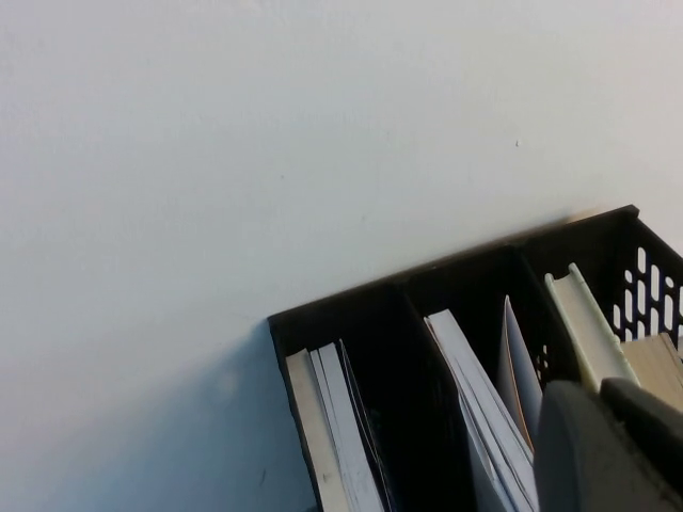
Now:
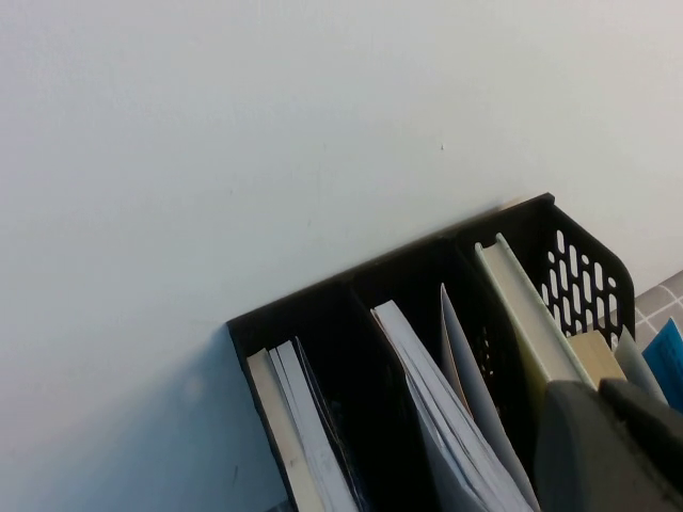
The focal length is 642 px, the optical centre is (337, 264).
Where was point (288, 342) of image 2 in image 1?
[331, 345]
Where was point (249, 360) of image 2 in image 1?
[288, 360]
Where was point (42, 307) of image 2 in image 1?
[73, 286]
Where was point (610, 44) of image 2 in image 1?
out of view
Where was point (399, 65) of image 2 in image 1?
[481, 48]
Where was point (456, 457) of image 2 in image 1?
[509, 492]
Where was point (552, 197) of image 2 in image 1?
[636, 210]
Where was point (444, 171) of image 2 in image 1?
[518, 171]
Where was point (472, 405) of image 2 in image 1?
[530, 434]
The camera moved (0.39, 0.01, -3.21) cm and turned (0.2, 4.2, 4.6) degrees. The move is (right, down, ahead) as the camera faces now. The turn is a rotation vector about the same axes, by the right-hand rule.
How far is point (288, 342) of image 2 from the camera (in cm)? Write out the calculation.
Match in image 1: (331, 345)
Lens distortion: small
Without the rotation = (331, 345) rotated by (-0.2, -4.2, -4.6) degrees = (290, 350)
Shift in y = 350 - 342 = 8 px, too small to triangulate
Depth by eye: about 41.6 cm
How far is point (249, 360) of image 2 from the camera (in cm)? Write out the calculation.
Match in image 1: (288, 360)
Lens distortion: small
Without the rotation = (288, 360) rotated by (-0.2, -4.2, -4.6) degrees = (248, 369)
Shift in y = 369 - 360 = 9 px, too small to triangulate
Depth by eye: about 41.1 cm
